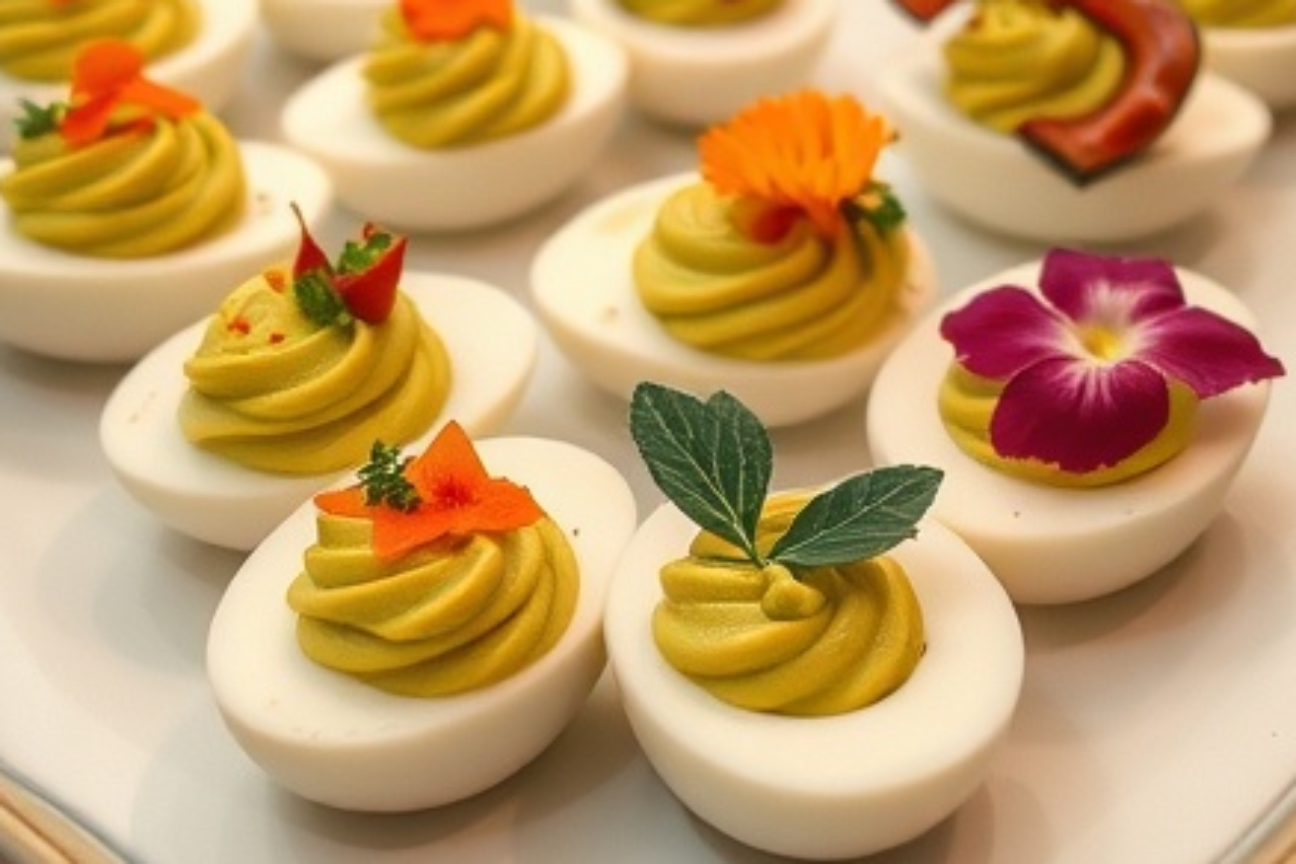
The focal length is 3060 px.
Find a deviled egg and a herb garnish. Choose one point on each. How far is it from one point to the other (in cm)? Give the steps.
Deviled egg: pixel (806, 646), depth ≈ 31.9 cm
Herb garnish: pixel (741, 483), depth ≈ 32.8 cm
Difference across the image ≈ 1.7 cm
Depth difference = 32.8 - 31.9 = 0.9 cm
Straight-line distance = √(difference across the image² + depth difference²) = √(1.7² + 0.9²) = 1.9 cm
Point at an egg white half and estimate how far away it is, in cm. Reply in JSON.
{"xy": [270, 498], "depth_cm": 34.5}
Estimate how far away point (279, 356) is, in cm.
34.9
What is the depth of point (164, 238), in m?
0.38
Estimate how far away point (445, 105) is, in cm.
40.8
